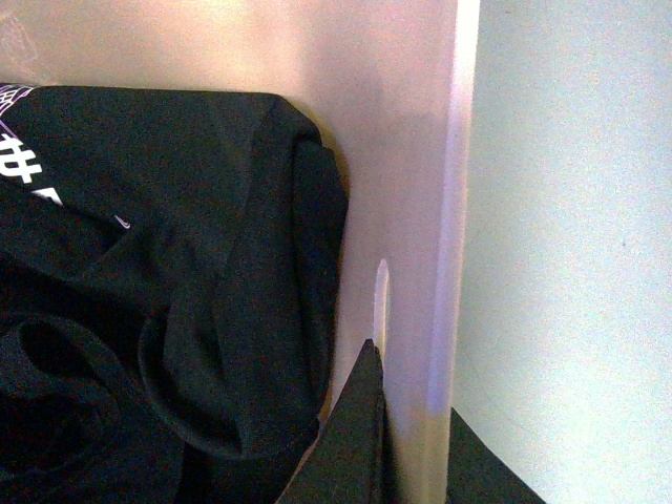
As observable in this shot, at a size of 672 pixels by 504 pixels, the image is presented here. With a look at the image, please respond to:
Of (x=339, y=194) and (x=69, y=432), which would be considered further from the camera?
(x=69, y=432)

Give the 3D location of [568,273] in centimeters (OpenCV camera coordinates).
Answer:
(18.4, 1.3, 32.9)

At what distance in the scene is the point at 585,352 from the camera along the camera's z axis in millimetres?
325

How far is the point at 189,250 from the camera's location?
21.8cm

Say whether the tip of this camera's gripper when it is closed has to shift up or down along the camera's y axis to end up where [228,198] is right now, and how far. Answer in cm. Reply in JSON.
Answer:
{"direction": "up", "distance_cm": 5.1}

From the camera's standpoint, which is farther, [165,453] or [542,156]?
[542,156]

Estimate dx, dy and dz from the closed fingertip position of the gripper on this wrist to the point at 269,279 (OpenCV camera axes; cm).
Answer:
(-3.4, -1.4, 6.3)

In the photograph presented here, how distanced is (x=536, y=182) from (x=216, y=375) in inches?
11.18

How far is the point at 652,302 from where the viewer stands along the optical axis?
33.2cm

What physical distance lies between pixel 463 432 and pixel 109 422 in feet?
0.703

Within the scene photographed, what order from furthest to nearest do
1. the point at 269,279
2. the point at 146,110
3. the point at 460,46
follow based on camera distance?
the point at 146,110
the point at 269,279
the point at 460,46

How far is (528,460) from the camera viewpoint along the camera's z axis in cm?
31.5

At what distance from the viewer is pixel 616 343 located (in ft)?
1.073

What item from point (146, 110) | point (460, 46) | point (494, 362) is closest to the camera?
point (460, 46)

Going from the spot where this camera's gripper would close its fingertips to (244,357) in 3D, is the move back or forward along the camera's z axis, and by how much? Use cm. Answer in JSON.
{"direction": "forward", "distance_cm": 6.0}

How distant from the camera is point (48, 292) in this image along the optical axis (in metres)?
0.231

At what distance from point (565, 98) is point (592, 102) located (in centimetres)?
2.4

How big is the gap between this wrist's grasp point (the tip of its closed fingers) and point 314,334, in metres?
0.070

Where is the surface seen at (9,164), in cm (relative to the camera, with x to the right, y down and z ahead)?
(-17.7, -5.0, 22.4)

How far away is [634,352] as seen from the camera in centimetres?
32.7

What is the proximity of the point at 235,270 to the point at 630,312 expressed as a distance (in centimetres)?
32.1

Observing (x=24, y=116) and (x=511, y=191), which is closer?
(x=24, y=116)

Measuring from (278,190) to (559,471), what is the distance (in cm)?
30.7

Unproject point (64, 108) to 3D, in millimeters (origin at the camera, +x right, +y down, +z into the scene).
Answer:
(-137, -75, 209)

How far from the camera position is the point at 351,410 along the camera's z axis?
7.2cm

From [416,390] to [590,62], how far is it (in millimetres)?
386

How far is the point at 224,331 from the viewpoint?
0.170m
